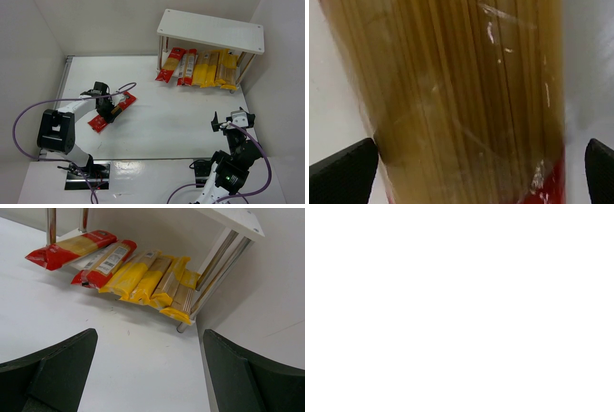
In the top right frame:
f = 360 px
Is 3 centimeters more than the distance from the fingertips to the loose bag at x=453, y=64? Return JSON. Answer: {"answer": false}
